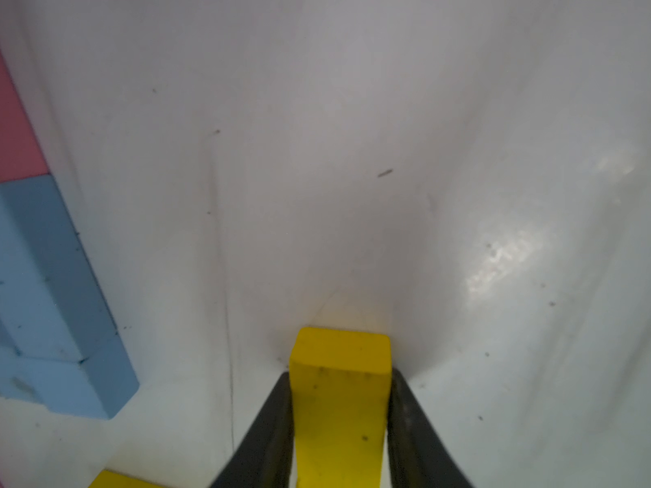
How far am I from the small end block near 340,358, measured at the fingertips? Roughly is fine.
0.02 metres
